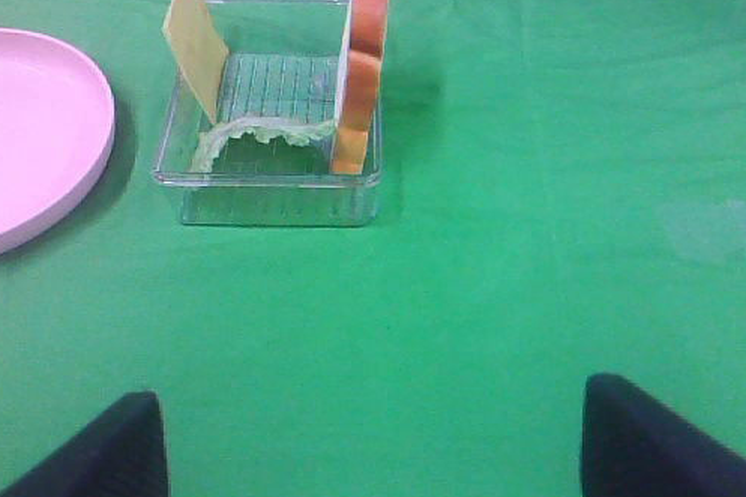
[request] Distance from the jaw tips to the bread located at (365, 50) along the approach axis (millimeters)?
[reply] 322 millimeters.
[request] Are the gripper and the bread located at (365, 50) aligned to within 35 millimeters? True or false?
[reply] True.
